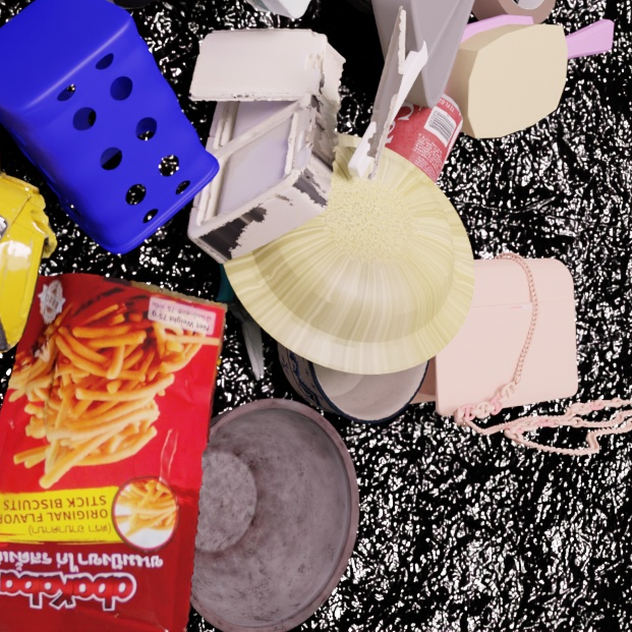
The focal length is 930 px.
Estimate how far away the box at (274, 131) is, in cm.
55.5
